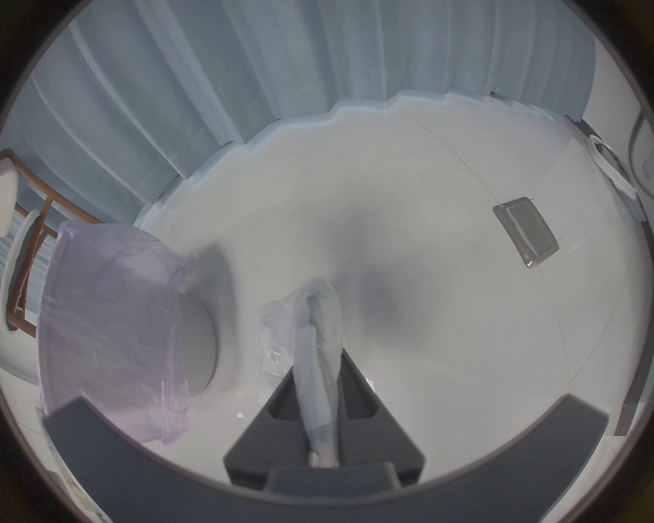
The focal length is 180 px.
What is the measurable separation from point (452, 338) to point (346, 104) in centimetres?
61.2

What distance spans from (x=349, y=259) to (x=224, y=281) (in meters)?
0.214

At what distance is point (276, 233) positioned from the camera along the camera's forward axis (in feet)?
0.948

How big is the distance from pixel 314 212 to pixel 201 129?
46.8cm

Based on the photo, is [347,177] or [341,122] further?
[341,122]

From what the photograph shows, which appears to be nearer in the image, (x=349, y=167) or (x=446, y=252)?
(x=446, y=252)

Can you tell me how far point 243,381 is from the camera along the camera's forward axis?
0.679 ft

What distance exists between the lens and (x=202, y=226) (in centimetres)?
35.2

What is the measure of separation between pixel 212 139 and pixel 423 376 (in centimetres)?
72.9

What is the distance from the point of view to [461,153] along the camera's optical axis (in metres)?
0.270

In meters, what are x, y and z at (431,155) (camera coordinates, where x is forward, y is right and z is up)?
(0.282, 0.207, 0.210)

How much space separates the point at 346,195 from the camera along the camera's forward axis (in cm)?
28.6

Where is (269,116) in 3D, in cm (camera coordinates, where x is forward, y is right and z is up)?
(41.6, -16.7, 43.0)

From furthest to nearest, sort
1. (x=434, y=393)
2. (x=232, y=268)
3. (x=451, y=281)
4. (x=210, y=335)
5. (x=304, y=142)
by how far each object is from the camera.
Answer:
(x=304, y=142) > (x=232, y=268) > (x=210, y=335) > (x=451, y=281) > (x=434, y=393)

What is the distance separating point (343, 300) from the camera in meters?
0.223

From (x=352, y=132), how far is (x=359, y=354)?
44.7cm

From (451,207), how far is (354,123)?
1.054 ft

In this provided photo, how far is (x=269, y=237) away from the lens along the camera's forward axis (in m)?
0.288

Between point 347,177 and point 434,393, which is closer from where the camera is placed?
point 434,393

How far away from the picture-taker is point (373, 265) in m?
0.231

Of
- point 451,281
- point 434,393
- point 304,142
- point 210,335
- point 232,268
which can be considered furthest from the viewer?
point 304,142

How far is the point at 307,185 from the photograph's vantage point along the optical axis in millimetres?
315

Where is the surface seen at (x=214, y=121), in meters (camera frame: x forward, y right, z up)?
(0.371, -0.324, 0.406)
